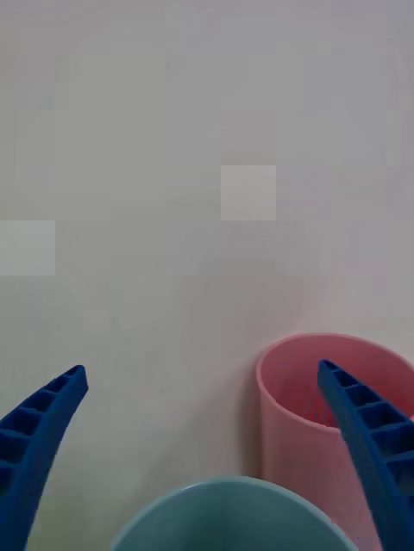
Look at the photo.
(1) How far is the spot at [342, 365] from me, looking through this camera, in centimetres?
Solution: approx. 42.6 cm
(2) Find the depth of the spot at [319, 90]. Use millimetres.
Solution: approx. 350 mm
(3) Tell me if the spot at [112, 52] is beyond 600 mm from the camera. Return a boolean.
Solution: false
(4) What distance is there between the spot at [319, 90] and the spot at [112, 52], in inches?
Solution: approx. 8.5 in
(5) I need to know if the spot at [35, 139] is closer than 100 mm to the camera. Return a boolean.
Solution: false
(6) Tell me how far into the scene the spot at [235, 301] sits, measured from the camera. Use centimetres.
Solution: approx. 36.3 cm
